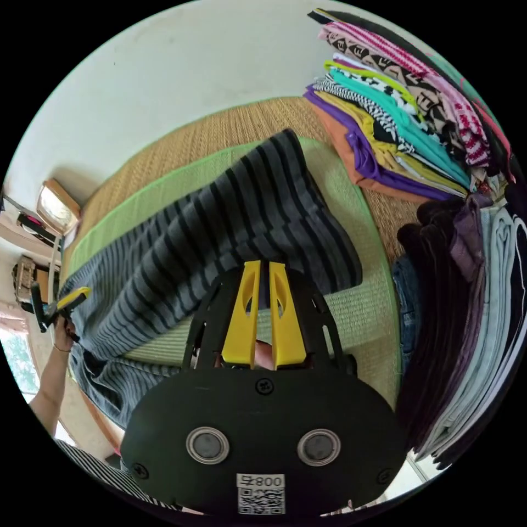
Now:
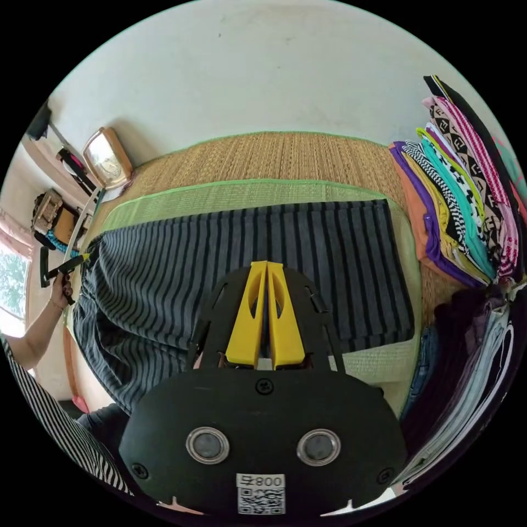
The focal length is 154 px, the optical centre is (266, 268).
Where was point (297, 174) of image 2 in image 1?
[206, 153]
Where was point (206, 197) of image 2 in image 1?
[132, 209]
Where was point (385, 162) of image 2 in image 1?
[302, 109]
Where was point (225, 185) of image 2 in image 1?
[145, 191]
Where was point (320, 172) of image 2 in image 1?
[228, 141]
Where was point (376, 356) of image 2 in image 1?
[338, 316]
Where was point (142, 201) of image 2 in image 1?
[90, 235]
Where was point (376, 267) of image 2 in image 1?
[301, 208]
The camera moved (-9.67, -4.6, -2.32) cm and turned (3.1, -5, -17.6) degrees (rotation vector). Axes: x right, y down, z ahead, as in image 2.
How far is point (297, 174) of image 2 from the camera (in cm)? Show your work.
In image 1: (206, 153)
Lens distortion: too large to triangulate
Depth ~ 30.6 cm
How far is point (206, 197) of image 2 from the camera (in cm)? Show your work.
In image 1: (132, 209)
Lens distortion: too large to triangulate
Depth ~ 32.9 cm
